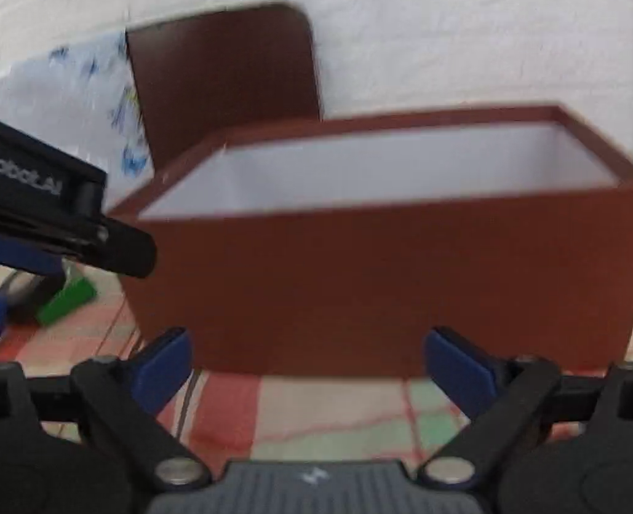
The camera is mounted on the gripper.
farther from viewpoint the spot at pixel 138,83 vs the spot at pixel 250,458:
The spot at pixel 138,83.
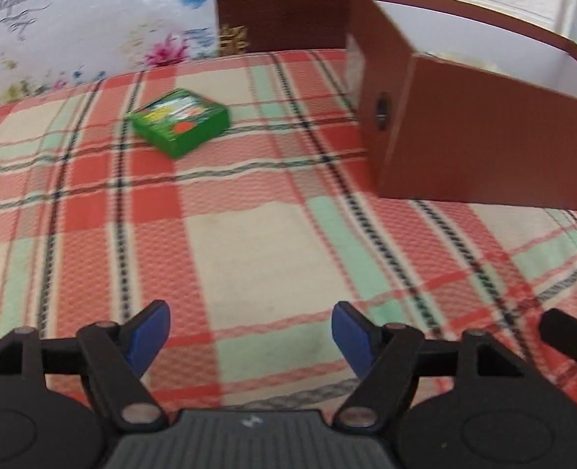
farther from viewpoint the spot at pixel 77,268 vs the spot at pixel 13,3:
The spot at pixel 13,3.
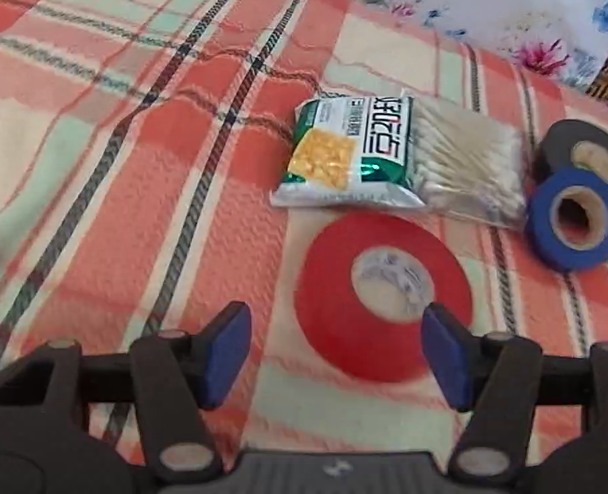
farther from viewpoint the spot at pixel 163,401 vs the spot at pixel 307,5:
The spot at pixel 307,5.
